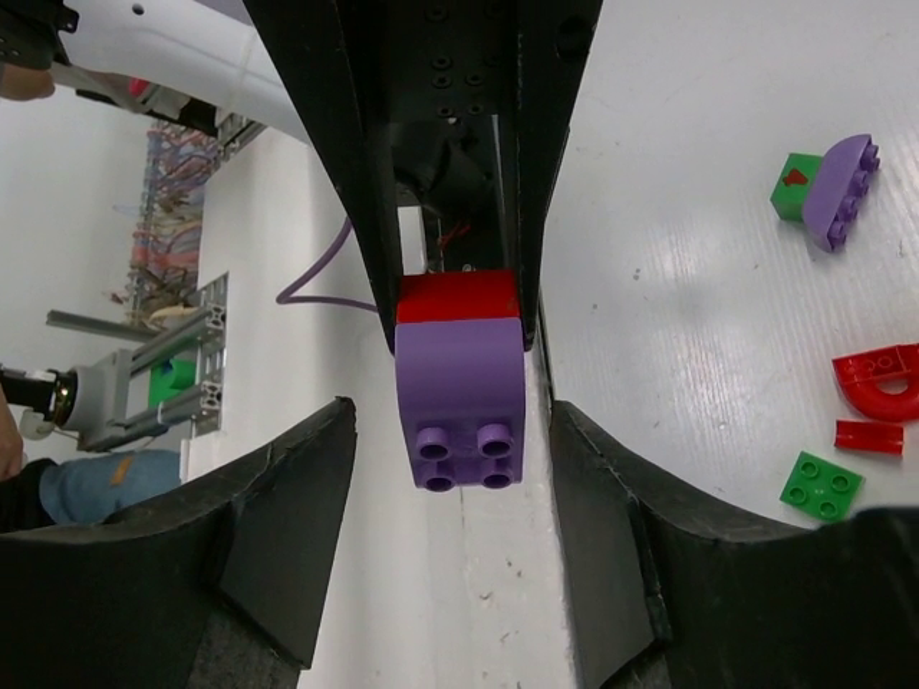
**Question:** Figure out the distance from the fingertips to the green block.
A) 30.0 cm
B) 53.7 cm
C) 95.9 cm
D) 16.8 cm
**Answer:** A)

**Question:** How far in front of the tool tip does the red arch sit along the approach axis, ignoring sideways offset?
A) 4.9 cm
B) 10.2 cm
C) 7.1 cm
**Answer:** B)

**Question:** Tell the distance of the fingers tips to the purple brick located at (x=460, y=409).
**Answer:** 0.9 cm

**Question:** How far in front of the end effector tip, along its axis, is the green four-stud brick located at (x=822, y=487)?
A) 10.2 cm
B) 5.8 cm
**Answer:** B)

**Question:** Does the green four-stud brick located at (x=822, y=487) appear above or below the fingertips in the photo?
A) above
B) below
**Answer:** B)

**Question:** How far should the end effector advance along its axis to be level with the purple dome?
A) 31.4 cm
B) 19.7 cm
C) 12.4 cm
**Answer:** B)

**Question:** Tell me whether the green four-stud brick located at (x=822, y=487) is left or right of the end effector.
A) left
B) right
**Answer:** B)

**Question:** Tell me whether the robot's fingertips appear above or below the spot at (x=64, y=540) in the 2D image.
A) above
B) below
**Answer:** A)

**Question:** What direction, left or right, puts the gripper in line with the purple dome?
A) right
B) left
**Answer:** A)

